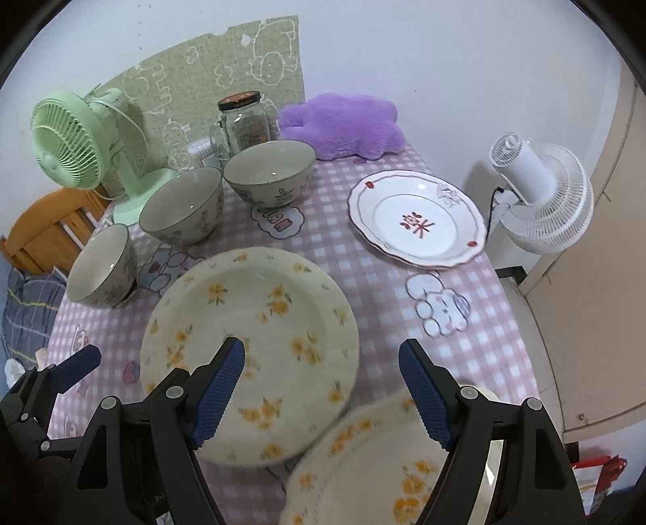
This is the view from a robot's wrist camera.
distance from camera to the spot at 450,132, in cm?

45.4 centimetres.

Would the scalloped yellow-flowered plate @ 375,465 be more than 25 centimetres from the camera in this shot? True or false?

False.

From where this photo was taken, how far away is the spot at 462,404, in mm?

66 millimetres.

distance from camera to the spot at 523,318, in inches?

36.2 inches.

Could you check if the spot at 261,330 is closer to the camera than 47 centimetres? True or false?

True.

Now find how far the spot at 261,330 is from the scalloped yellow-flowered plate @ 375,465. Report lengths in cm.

15.8 centimetres.

